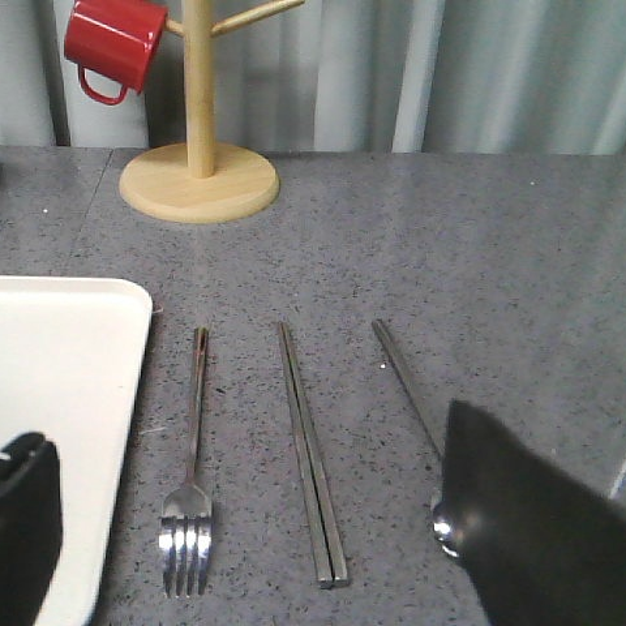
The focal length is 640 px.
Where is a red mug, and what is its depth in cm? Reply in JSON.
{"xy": [112, 35], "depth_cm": 51.2}
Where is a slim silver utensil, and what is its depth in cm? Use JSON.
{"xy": [185, 540], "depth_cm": 30.2}
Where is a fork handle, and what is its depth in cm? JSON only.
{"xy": [200, 338], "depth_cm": 42.5}
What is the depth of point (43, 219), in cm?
55.1
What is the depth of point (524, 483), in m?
0.089
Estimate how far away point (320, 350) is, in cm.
42.0
